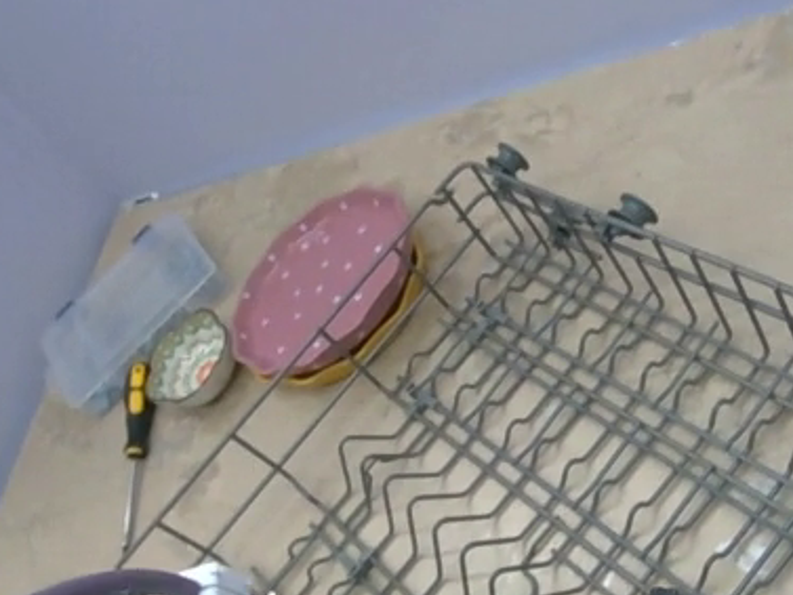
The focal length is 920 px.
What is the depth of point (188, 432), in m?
0.846
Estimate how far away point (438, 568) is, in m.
0.623
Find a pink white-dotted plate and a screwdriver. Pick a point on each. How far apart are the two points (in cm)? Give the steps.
Pink white-dotted plate: pixel (331, 272), depth ≈ 80.6 cm
Screwdriver: pixel (137, 408), depth ≈ 86.8 cm
Offset across the image ≈ 22.5 cm
Depth offset = 86.8 - 80.6 = 6.2 cm
Straight-line distance = √(offset across the image² + depth offset²) = √(22.5² + 6.2²) = 23.3 cm
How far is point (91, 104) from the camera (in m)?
1.012
